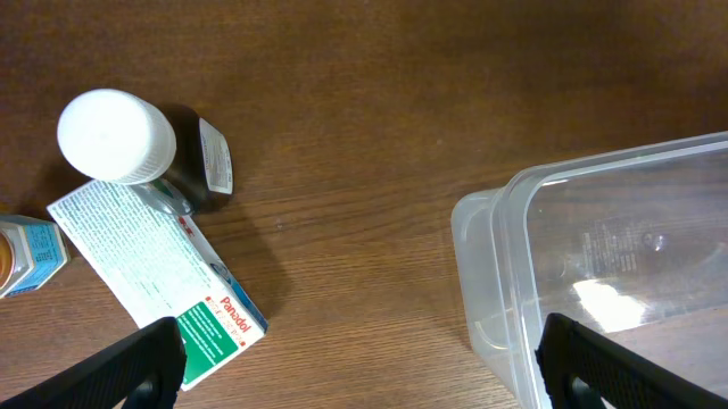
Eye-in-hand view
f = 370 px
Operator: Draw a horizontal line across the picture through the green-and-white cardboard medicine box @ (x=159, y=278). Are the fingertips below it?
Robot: yes
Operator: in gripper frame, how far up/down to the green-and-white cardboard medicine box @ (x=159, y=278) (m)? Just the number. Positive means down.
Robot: 0.047
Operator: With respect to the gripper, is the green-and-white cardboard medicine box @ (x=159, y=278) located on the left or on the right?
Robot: left
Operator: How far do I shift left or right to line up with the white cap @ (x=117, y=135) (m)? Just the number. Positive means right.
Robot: -0.079
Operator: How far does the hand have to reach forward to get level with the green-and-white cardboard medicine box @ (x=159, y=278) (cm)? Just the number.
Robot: 8.5
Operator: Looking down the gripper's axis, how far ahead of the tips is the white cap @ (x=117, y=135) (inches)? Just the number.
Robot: 1.8
